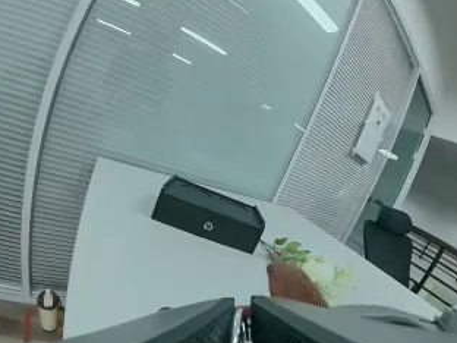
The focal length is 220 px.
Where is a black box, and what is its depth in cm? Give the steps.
Location: (186, 205)
Endpoints: (160, 196), (261, 235)
Size in pixels = √((261 − 160)² + (235 − 196)²) = 108 px
Physical size ≈ 23.6 cm
Distance from the camera = focal length × physical size / size in pixels = 220 × 23.6 / 108 = 48.1 cm
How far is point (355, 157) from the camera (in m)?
1.471
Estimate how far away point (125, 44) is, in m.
0.604
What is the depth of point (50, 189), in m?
0.646
